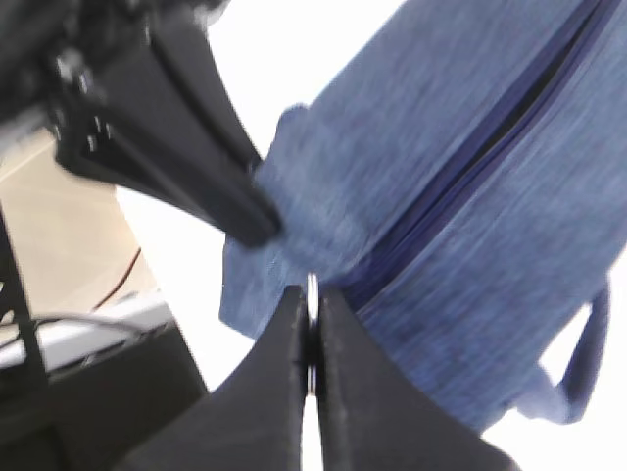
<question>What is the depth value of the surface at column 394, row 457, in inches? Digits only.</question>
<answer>2.2</answer>
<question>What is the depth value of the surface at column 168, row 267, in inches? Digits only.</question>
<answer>16.0</answer>
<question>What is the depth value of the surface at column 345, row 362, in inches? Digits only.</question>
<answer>3.3</answer>
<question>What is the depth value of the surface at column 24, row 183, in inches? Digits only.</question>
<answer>56.9</answer>
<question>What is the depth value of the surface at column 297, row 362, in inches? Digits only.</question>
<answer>3.3</answer>
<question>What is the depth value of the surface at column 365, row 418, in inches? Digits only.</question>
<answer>2.6</answer>
